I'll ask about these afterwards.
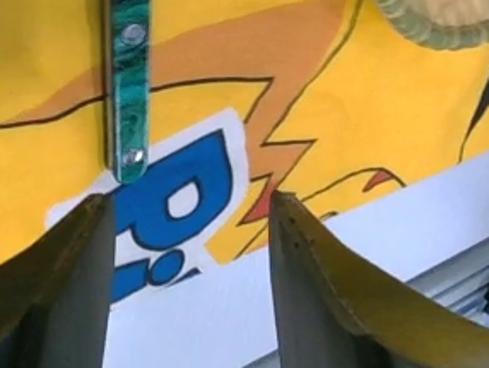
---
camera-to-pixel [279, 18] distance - 8.5 inches.
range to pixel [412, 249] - 16.9 inches.
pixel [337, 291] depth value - 3.6 inches.
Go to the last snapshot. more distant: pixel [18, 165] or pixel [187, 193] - Pixel [187, 193].
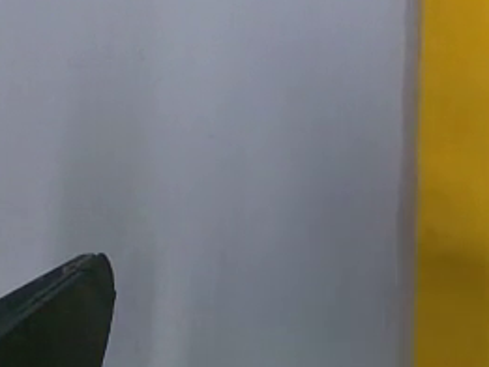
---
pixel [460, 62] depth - 7.0 inches.
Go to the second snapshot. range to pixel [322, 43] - 7.3 inches.
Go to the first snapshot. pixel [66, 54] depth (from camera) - 6.8 inches.
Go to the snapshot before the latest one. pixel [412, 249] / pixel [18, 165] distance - 11.8 inches.
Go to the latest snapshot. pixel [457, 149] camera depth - 6.9 inches.
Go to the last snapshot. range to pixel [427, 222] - 6.8 inches.
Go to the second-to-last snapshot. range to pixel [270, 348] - 15.4 inches.
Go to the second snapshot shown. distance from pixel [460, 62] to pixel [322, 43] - 1.4 inches.
